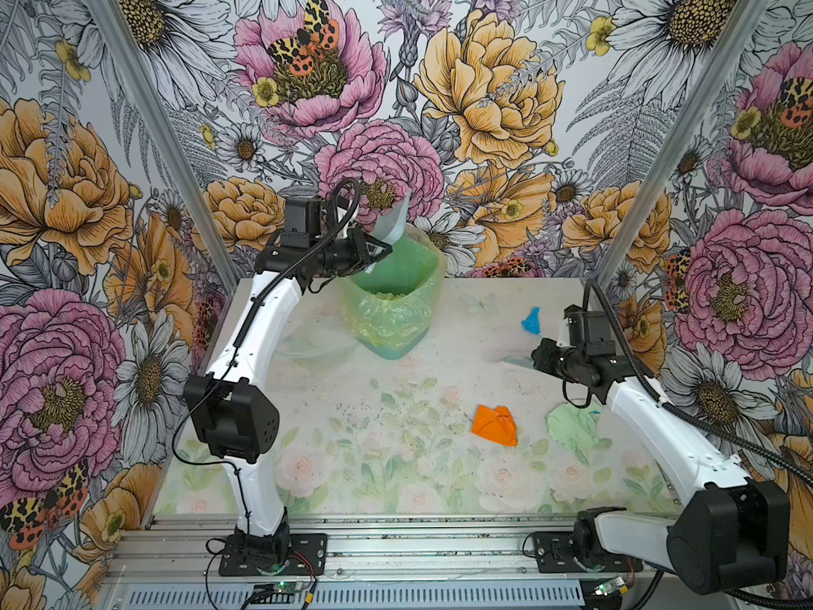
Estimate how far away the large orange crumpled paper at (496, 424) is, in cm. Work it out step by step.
Edge pixels: (474, 418), (517, 429)
Actual size ≈ 10.4 cm
Size in the image = √((517 - 474)² + (429 - 418)²) = 44 px
Focal length ≈ 390 px
Distance = focal length × actual size / size in the image = 390 × 10.4 / 44 = 92.2 cm
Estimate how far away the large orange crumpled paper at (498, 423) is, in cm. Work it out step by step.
Edge pixels: (493, 441), (502, 405)
Actual size ≈ 8.8 cm
Size in the image = √((502 - 493)² + (441 - 405)²) = 37 px
Distance = focal length × actual size / size in the image = 390 × 8.8 / 37 = 92.8 cm
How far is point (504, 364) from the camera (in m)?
0.905
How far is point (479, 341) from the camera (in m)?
1.092
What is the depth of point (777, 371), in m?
0.701
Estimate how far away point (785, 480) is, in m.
0.689
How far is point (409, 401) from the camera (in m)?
0.972
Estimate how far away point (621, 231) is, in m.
1.132
